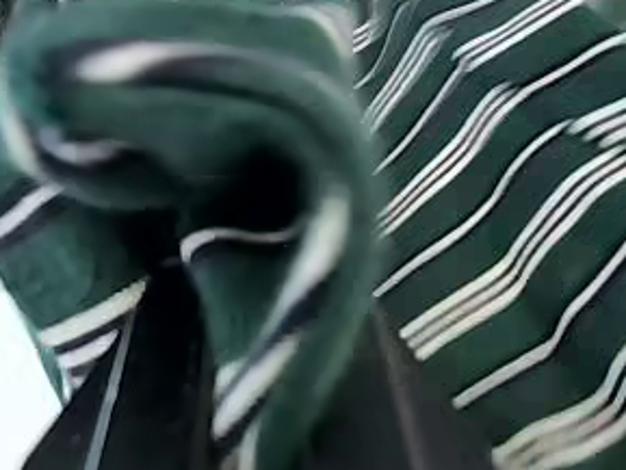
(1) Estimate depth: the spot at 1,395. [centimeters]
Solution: 23.3
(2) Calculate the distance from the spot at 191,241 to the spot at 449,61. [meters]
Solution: 0.152
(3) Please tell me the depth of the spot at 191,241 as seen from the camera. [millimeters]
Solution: 69
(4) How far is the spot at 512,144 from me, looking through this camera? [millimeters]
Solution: 174
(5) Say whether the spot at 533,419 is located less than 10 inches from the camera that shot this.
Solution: yes
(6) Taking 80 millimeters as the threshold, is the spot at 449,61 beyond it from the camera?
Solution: yes
